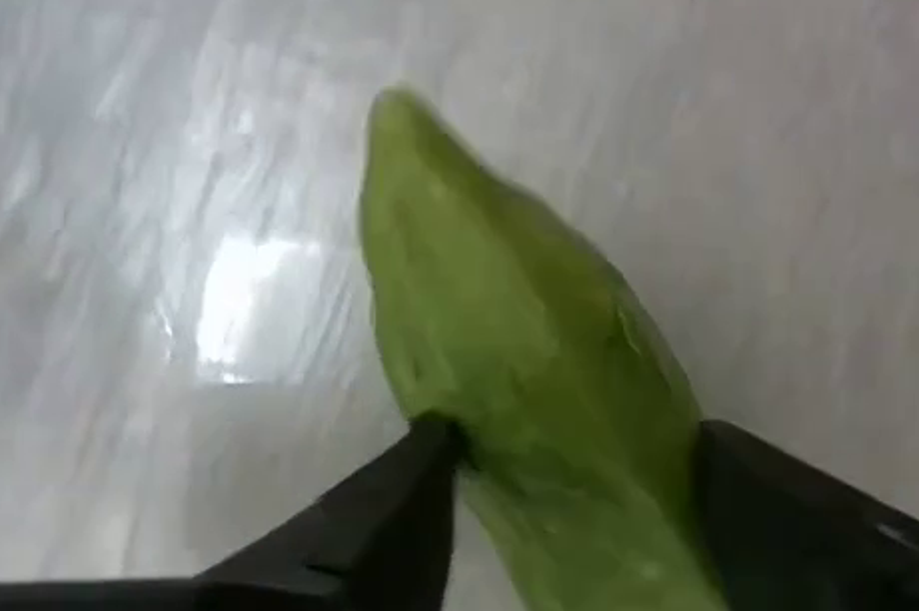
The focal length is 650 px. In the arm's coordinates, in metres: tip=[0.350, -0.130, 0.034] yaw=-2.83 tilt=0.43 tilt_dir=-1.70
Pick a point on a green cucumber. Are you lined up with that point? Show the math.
Green cucumber: pixel (542, 404)
Going straight down, the gripper lands at: (578, 452)
Error right in the image ≈ -0.008 m
Error up in the image ≈ 0.009 m
Image right, in the arm's axes = (cos(yaw), sin(yaw)) = (cos(-2.83), sin(-2.83)) = (-0.952, -0.307)
Image up, in the arm's axes = (-sin(yaw), cos(yaw)) = (0.307, -0.952)
Move = error right · image right + error up · image up = -0.008 · (-0.952, -0.307) + 0.009 · (0.307, -0.952) = (0.010, -0.006) m
Goal = tip + move = (0.350, -0.130) + (0.010, -0.006) = (0.360, -0.136) m
Length of the move = √(0.010² + (-0.006)²) = 0.012 m
Lined up (within 0.02 m)? 0.012 < 0.02, so yes
